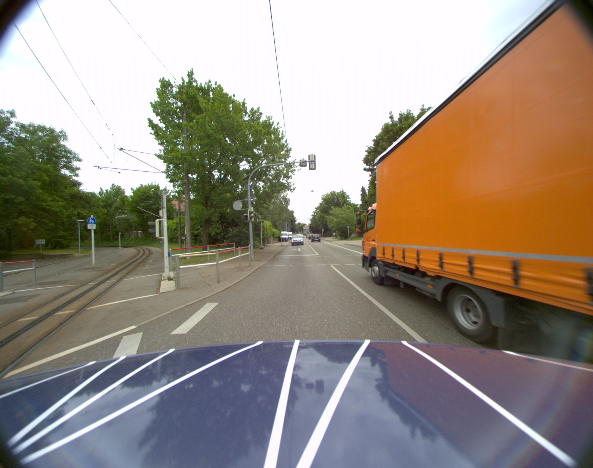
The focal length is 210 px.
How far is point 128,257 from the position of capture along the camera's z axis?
19.7 metres

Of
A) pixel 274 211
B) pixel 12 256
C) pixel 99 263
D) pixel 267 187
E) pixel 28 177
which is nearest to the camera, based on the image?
pixel 267 187

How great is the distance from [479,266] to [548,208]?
902 millimetres

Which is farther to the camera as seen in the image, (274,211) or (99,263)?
(274,211)

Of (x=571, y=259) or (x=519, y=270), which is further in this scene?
(x=519, y=270)

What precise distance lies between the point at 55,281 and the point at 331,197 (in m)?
72.9

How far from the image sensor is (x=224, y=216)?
26600 mm

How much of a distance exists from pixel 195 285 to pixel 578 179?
7.80 meters

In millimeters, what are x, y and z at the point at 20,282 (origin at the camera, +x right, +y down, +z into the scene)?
(-13069, 2169, 9811)

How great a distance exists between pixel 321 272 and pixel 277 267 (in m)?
2.96

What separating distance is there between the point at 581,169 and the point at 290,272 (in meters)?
8.06

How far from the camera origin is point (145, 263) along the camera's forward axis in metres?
14.5

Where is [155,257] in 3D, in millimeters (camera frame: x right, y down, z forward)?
(-12587, 1850, 18468)

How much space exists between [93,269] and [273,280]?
12.6 m

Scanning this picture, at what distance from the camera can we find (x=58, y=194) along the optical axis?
20.2 metres

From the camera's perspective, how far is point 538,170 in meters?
1.90

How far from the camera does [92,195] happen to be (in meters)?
24.2

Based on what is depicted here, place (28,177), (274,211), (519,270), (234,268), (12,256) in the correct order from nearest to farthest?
1. (519,270)
2. (234,268)
3. (28,177)
4. (12,256)
5. (274,211)

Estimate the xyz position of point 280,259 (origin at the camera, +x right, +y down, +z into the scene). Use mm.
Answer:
(-1175, 1565, 14276)

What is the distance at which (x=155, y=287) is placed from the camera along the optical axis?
6915 mm

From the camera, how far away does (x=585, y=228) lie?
159 cm

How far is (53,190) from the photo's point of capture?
66.5 feet

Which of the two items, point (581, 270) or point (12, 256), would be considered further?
point (12, 256)
